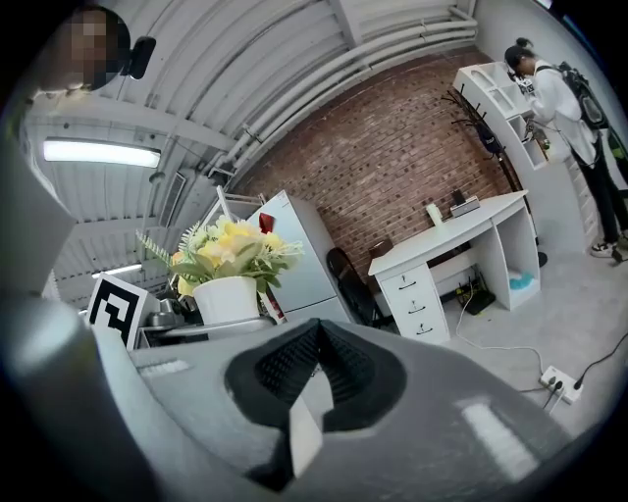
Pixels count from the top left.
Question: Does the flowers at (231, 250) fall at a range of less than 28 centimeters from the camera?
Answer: Yes.

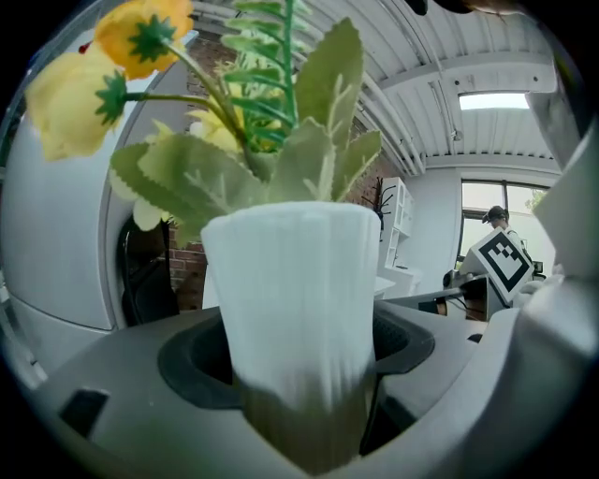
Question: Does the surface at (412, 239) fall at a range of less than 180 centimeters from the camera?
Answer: No.

